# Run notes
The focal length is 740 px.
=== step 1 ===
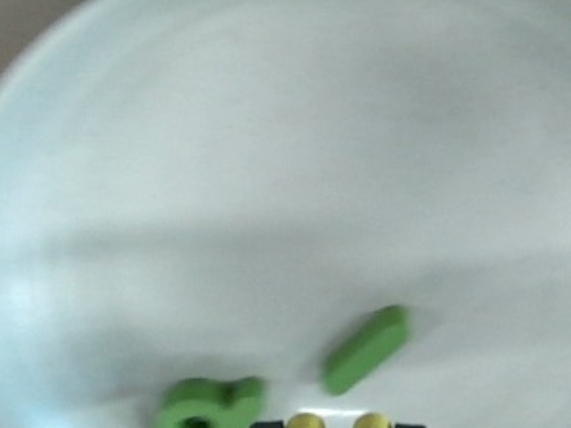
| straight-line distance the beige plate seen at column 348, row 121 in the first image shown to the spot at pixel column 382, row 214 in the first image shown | 27mm. |
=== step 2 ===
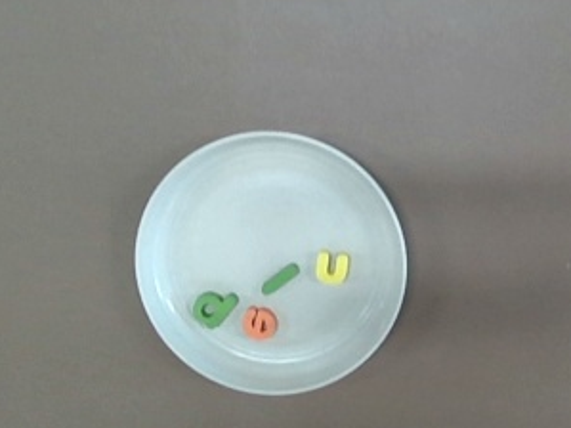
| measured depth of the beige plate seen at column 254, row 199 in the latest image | 562mm. |
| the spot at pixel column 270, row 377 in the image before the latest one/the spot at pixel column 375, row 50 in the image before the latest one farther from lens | The spot at pixel column 270, row 377 in the image before the latest one. |
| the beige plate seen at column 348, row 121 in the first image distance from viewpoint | 181mm. |
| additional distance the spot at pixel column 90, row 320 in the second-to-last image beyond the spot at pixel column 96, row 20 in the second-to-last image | 57mm. |
